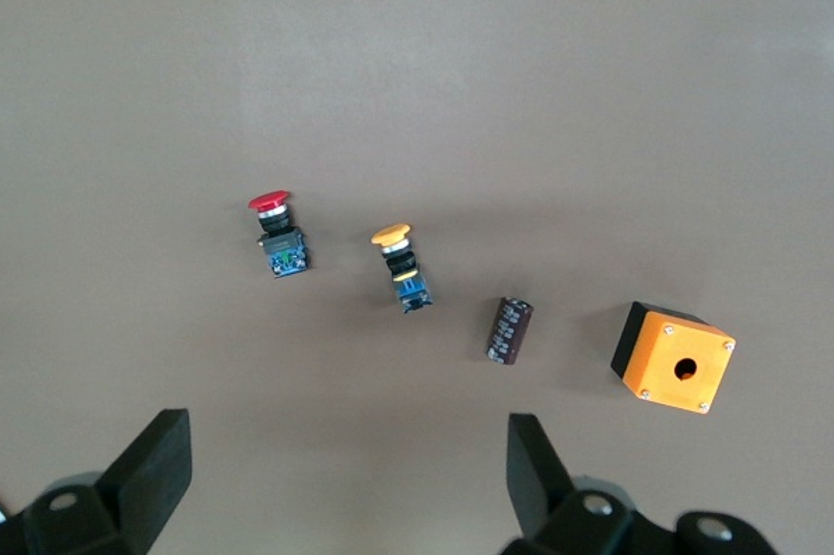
how far left right up down to get on the red-capped button
A rough figure will do. left 91 millimetres, then up 49 millimetres
How far ahead of the fingertips, along the gripper's axis, is the red-capped button? A rough figure will do. 346 millimetres
